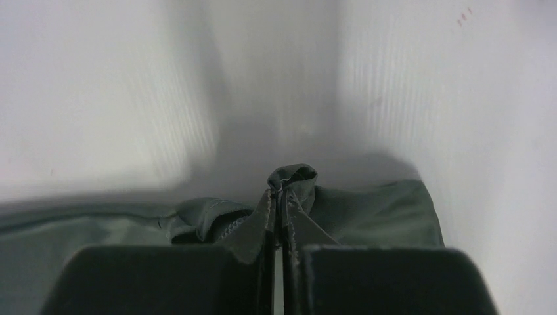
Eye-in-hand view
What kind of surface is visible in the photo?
The photo shows a plain, pale, smooth surface.
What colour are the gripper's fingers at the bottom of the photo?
The gripper's fingers are black.
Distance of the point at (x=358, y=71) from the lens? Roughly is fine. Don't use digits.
Seventeen centimetres
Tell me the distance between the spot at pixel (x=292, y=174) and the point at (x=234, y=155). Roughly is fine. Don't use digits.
Five centimetres
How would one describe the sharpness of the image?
The image is rather soft and slightly blurry.
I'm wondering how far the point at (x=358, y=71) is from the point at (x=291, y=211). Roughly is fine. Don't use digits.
Ten centimetres
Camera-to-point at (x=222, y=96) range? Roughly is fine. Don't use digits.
Seventeen centimetres
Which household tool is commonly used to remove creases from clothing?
An iron
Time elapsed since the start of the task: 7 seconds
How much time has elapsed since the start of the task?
7 seconds
